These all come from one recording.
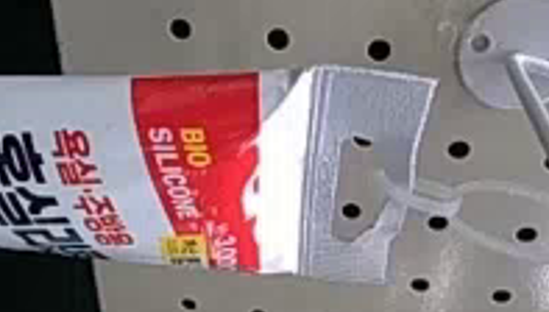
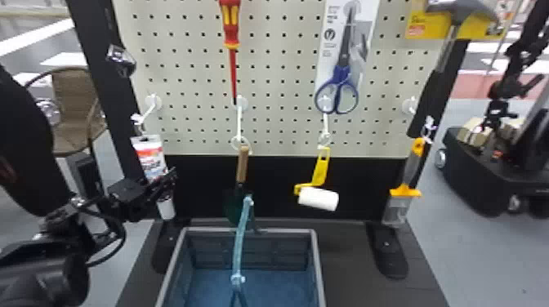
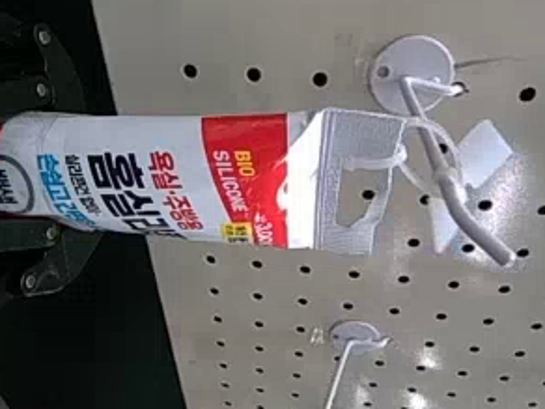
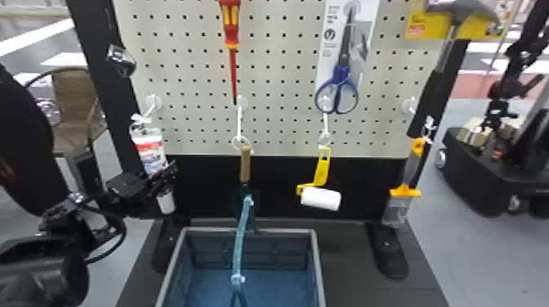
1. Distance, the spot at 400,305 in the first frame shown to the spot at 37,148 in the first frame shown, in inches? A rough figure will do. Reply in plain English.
I get 7 inches.
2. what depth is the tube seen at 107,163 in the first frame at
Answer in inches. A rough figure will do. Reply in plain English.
4 inches, roughly.
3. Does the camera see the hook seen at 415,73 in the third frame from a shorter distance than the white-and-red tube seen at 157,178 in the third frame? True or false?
false
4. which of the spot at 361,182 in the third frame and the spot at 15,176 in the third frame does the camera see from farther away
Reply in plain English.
The spot at 361,182 in the third frame, it's more distant.
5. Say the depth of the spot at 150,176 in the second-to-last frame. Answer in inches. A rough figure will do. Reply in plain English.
It's 4 inches away.
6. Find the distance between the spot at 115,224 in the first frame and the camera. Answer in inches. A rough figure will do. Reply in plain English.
The spot at 115,224 in the first frame sits about 4 inches away.
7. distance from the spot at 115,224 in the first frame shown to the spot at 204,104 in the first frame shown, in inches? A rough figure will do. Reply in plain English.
~1 inch
